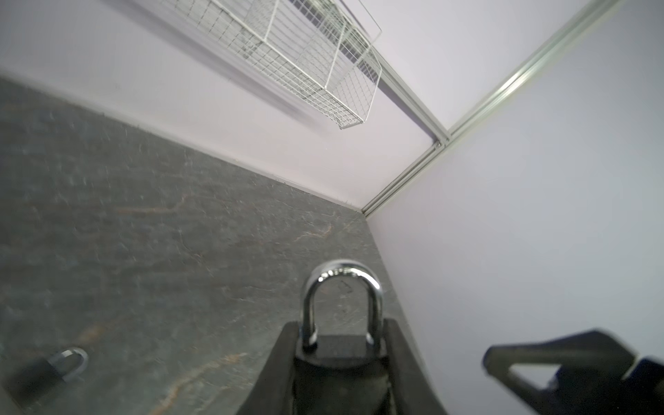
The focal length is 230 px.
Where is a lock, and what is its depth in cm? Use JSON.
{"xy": [342, 375], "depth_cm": 7.3}
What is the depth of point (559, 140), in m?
0.602
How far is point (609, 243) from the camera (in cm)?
50.6
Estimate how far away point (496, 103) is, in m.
0.714
